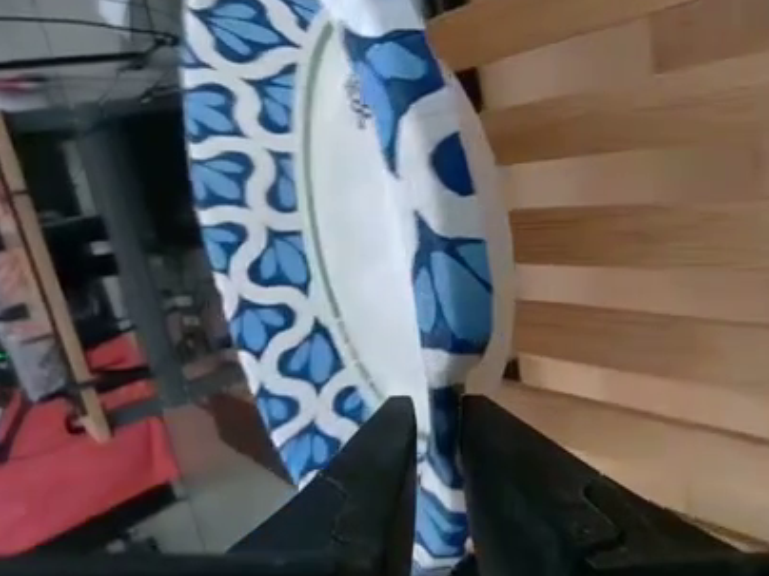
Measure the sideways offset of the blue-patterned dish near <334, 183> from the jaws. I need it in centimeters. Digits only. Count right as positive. -3.2
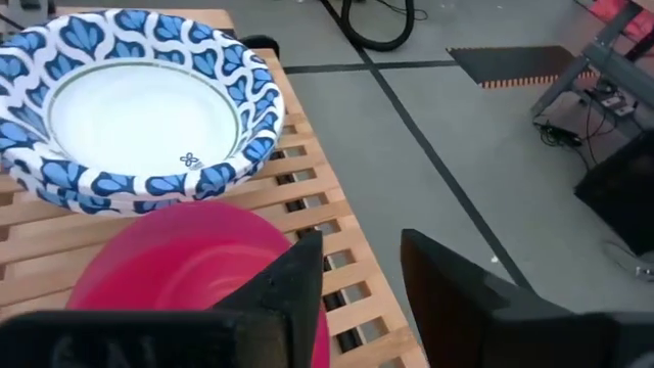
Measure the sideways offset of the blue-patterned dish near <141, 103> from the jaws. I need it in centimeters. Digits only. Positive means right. -17.0
